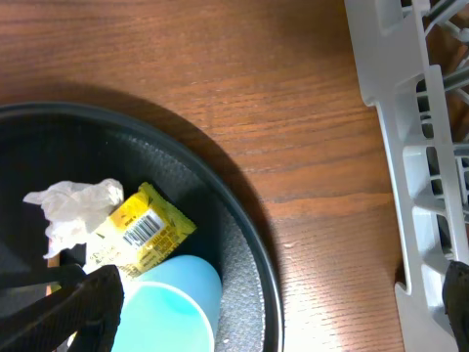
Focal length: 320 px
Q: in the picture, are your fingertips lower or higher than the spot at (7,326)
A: Higher.
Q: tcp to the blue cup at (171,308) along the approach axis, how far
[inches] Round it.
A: 5 in.
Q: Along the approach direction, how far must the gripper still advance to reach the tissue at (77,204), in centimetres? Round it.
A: 12 cm.
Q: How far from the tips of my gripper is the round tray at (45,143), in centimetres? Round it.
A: 26 cm.
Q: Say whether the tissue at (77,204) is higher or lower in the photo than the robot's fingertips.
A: Higher.
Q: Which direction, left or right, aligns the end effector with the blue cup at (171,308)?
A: Left.
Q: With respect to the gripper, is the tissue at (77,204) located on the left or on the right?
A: Left.
